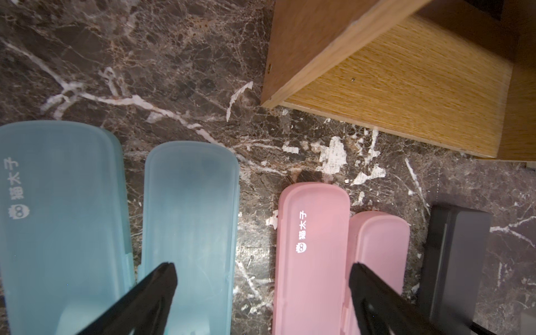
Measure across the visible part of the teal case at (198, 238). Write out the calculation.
Real span ≈ 7.6 cm
Edge pixels: (142, 235), (236, 241)
Span in the image = √((236 − 142)² + (241 − 235)²) = 94 px
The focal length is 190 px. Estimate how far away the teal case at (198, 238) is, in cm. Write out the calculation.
Distance = focal length × real span / span in the image = 190 × 7.6 / 94 = 15.4 cm
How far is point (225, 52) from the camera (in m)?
0.169
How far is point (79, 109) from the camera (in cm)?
14.6
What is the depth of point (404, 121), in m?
0.200
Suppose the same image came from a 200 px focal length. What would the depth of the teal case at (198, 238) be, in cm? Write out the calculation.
Distance = focal length × real span / span in the image = 200 × 7.6 / 94 = 16.2 cm
